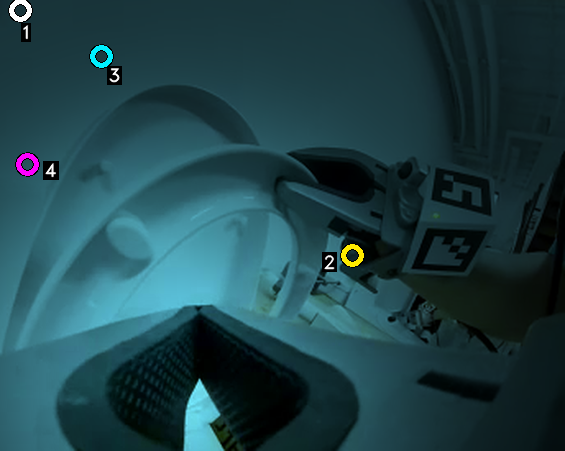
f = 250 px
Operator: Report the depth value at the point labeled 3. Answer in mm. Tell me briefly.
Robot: The point labeled 3 sits about 333 mm away.
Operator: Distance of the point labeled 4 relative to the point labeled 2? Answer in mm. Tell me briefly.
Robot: Just about 576 mm.
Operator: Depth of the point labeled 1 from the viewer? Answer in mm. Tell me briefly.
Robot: The depth is 179 mm.
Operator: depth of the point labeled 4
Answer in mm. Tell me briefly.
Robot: 302 mm from the camera.
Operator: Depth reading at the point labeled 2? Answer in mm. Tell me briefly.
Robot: The point labeled 2 sits about 285 mm away.
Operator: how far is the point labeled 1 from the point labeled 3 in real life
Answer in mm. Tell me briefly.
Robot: Close to 200 mm.
